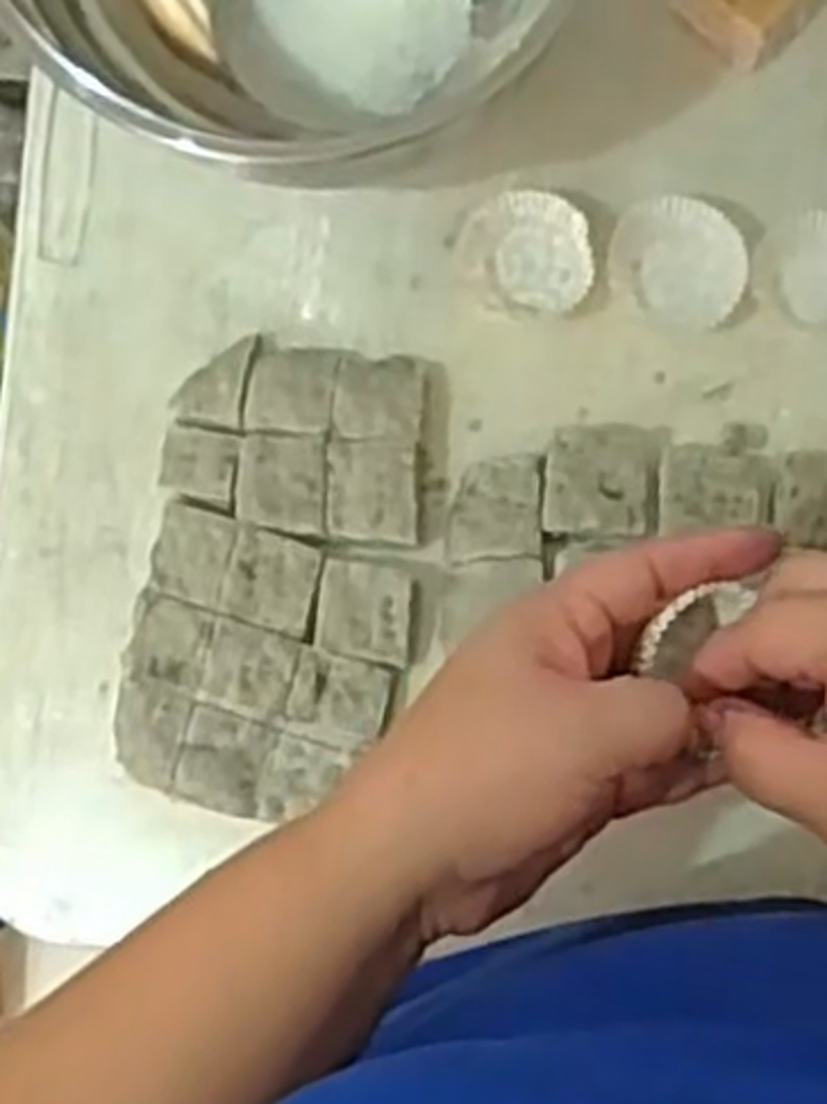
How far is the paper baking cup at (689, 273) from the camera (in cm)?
59.6
